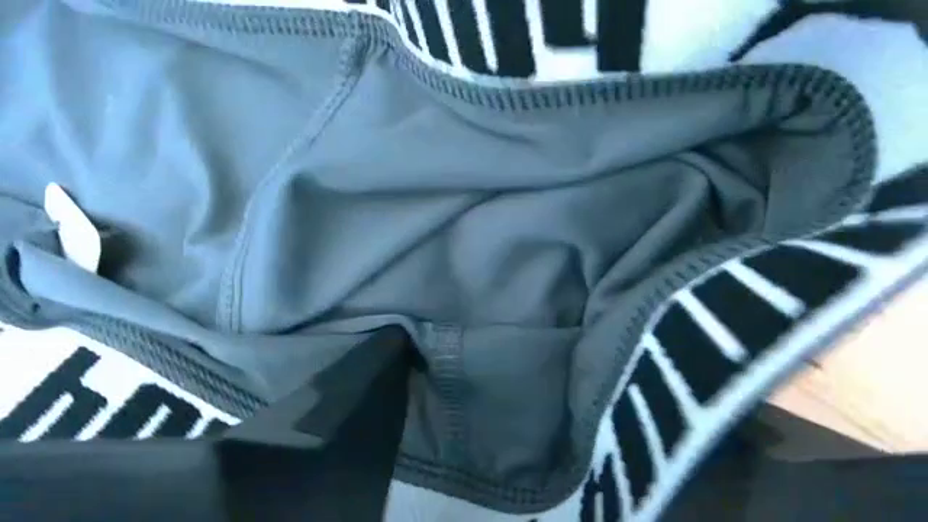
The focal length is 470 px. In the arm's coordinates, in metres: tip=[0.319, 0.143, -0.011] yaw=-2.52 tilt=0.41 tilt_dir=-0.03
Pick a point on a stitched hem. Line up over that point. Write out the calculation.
Stitched hem: at (441, 355)
Where the gripper would land: (511, 344)
Offset right in the picture ≈ -0.015 m
Offset up in the picture ≈ -0.002 m
Picture right, in the arm's axes = (cos(yaw), sin(yaw)) = (cos(-2.52), sin(-2.52)) = (-0.813, -0.582)
Picture up, in the arm's axes = (-sin(yaw), cos(yaw)) = (0.582, -0.813)
Move = offset right · picture right + offset up · picture up = -0.015 · (-0.813, -0.582) + (-0.002) · (0.582, -0.813) = (0.011, 0.010) m
New position = tip + move = (0.319, 0.143) + (0.011, 0.010) = (0.330, 0.153) m
Distance to move = √(0.011² + 0.010²) = 0.015 m
Lined up before the move (within 0.02 m)? 0.015 < 0.02, so yes
